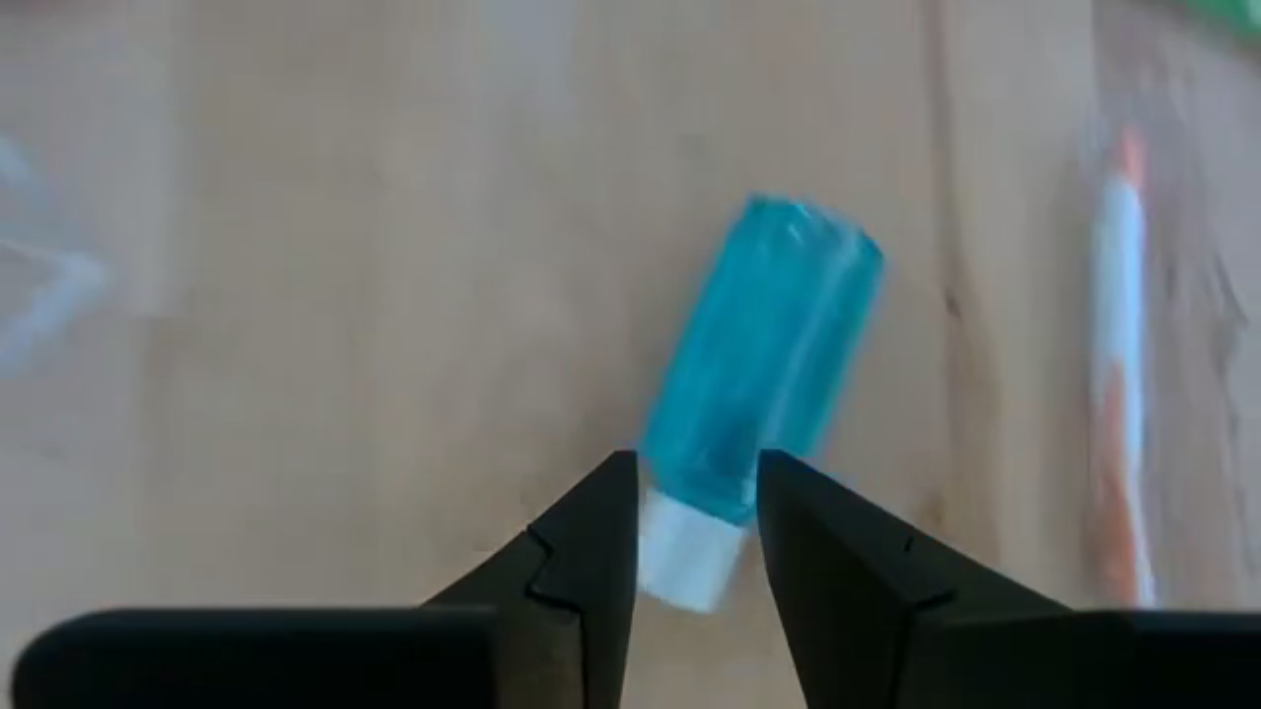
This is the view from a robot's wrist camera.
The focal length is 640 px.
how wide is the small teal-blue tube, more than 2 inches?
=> no
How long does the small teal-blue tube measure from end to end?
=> 3.7 inches
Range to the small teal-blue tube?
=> 5.4 inches
